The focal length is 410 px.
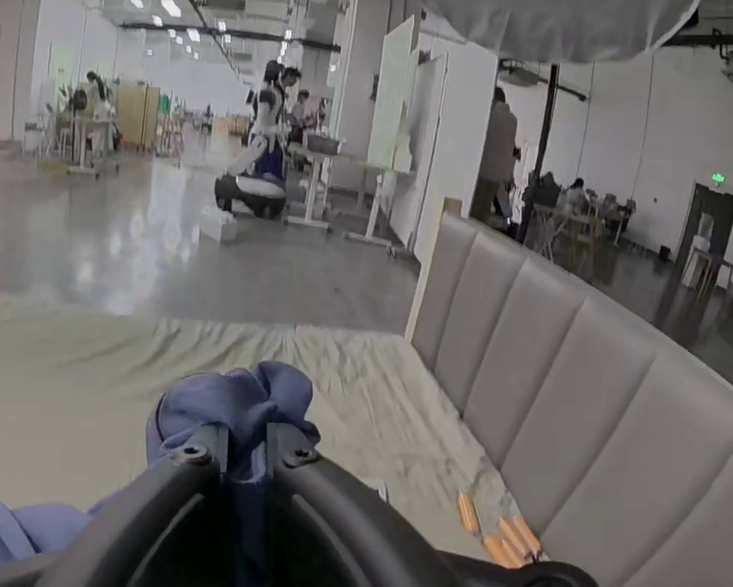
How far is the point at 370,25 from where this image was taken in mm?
5095

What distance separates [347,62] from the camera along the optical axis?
5.201 m

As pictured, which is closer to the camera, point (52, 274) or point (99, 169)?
point (52, 274)

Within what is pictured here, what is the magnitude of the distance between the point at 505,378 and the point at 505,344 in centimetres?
6.1

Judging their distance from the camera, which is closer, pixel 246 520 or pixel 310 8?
pixel 246 520

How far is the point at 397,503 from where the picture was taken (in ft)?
1.990

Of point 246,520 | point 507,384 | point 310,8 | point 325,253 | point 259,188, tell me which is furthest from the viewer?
point 310,8

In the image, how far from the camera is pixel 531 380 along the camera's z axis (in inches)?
26.21

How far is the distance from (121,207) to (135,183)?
1244mm

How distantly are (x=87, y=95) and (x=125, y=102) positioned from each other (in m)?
0.870

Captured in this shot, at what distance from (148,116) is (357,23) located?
3.660 metres

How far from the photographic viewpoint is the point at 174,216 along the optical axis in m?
3.445

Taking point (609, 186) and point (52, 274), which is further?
point (609, 186)

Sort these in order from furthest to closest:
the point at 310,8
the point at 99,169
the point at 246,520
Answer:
the point at 310,8 > the point at 99,169 > the point at 246,520

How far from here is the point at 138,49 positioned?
555.0cm

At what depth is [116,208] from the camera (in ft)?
10.840

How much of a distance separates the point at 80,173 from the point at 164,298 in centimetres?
384.8

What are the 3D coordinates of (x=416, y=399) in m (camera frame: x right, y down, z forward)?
(0.113, 0.225, 0.877)

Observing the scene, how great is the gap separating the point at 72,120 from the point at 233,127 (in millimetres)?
2671

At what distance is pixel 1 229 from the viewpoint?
2.256 m

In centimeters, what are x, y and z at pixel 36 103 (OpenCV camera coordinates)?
(-516.2, -306.2, 461.8)

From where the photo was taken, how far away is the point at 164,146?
19.324 feet

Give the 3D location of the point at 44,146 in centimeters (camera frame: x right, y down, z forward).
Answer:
(-487.8, -225.6, 470.2)
